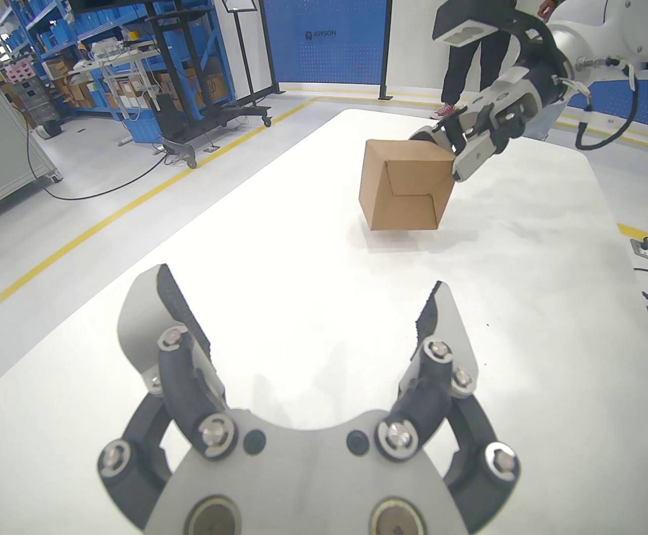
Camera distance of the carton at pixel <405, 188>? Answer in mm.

About 257 mm.

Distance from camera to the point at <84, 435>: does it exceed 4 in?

Yep.

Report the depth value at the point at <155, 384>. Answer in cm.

About 7.4 cm.

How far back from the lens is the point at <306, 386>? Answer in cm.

About 21.3 cm.

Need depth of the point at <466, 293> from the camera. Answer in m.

About 0.269 m.

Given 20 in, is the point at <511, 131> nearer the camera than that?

Yep.

